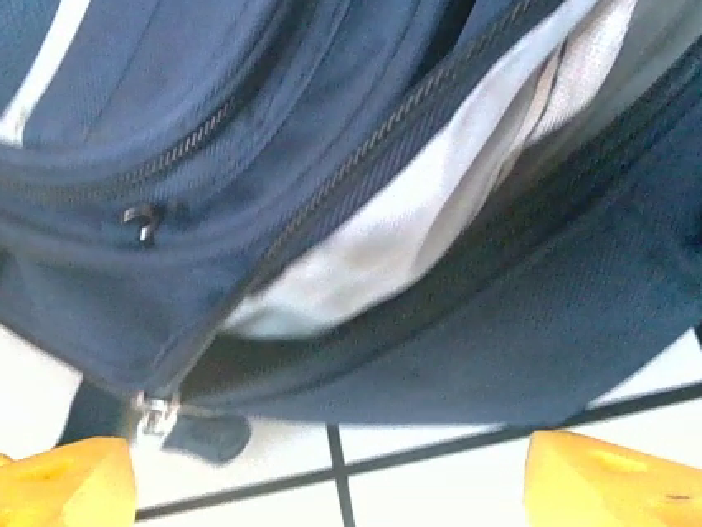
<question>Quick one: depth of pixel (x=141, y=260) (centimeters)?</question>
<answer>The depth is 14.1 cm.</answer>
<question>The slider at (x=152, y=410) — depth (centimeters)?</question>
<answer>Around 14.4 cm.</answer>
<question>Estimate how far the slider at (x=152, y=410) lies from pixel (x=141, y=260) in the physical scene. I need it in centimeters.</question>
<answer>That's roughly 3.3 cm.</answer>
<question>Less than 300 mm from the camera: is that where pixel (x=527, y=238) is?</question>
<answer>yes</answer>
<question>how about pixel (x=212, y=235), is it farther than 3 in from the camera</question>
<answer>yes</answer>
